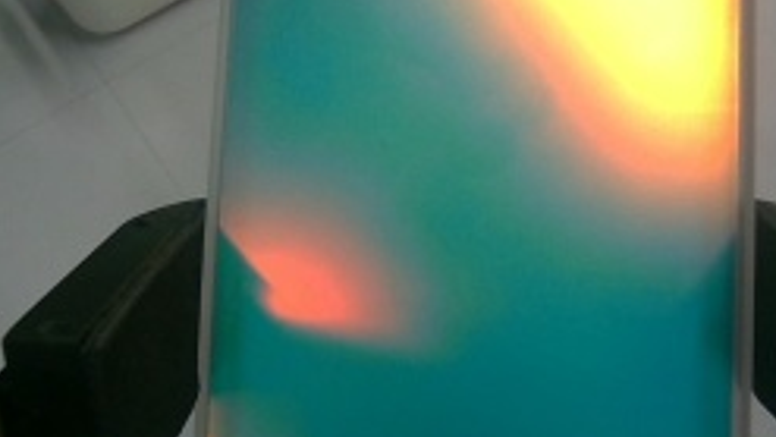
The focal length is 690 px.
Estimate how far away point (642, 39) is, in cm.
8.1
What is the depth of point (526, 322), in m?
0.081
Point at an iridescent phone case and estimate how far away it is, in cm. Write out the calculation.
Location: (469, 425)
Edges: (212, 207), (746, 207)
Span in pixels = 746 − 212 = 534 px
Physical span ≈ 6.4 cm
Distance from the camera = focal length × physical span ÷ span in pixels = 690 × 6.4 ÷ 534 = 8.3 cm
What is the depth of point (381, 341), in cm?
8.0
